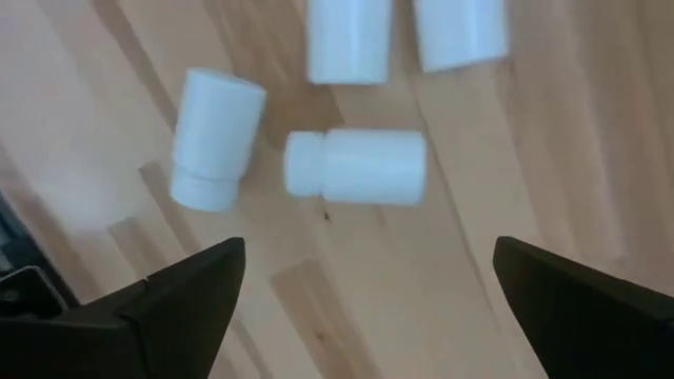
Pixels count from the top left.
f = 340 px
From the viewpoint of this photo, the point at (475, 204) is 8.3 in away.
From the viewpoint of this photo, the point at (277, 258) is 9.1 in away.
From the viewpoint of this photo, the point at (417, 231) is 8.6 in away.
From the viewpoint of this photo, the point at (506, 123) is 7.8 in away.
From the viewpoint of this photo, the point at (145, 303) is 2.5 in away.
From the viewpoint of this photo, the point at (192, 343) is 3.0 in away.
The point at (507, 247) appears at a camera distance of 3.9 in.
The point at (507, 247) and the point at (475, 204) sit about 4.7 in from each other.
